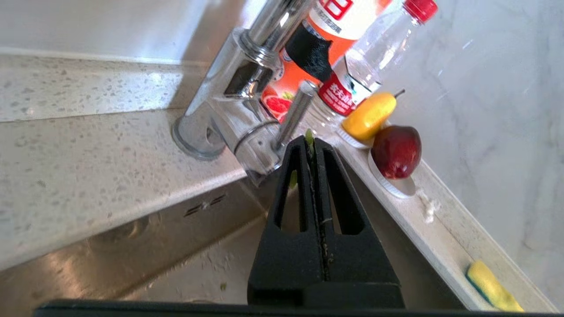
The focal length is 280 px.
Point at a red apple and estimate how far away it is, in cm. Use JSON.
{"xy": [396, 151], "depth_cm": 45.1}
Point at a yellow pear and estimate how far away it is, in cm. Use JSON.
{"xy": [369, 116], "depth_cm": 47.8}
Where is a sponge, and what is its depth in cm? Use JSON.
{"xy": [491, 286], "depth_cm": 42.6}
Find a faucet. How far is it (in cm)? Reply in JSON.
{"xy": [247, 87], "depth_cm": 21.8}
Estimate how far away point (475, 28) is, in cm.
42.5
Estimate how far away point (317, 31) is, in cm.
25.8
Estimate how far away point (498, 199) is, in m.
0.462
